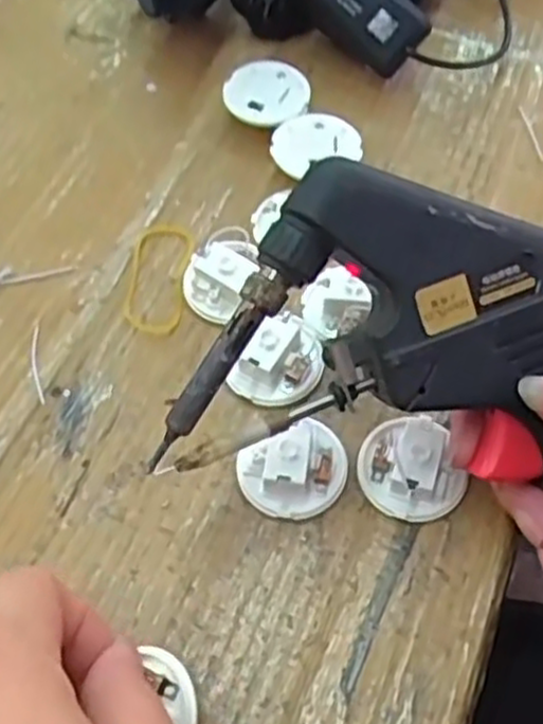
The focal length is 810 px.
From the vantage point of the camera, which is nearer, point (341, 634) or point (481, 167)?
point (341, 634)

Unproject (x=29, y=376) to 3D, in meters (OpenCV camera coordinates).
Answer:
(-0.093, 0.005, 0.316)

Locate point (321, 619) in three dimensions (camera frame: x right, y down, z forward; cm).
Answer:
(1.6, 8.5, 26.9)

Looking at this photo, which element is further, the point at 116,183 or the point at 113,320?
the point at 116,183

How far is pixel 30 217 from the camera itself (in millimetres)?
355

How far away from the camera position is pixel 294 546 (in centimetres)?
28.1

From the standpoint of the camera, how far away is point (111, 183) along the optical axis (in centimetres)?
36.6

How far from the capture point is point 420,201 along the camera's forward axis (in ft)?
0.756

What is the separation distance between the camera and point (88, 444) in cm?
30.2

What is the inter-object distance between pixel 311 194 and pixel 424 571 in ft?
0.439

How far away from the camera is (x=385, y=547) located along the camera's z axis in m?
0.280

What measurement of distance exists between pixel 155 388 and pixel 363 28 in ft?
0.628

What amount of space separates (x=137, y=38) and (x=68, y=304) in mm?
160

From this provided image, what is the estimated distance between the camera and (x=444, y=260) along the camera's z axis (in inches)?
9.21

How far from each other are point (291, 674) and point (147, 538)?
67mm

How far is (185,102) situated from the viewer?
0.387m

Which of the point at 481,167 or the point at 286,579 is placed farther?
the point at 481,167

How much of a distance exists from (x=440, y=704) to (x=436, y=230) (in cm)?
14.7

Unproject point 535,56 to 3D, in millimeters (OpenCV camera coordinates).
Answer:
(132, -153, 395)

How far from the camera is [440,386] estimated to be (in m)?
0.238

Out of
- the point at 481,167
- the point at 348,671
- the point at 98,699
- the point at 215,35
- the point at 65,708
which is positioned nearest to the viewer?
the point at 65,708

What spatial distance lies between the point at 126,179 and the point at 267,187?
6.6 centimetres

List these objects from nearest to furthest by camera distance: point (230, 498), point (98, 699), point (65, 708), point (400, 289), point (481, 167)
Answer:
1. point (65, 708)
2. point (98, 699)
3. point (400, 289)
4. point (230, 498)
5. point (481, 167)
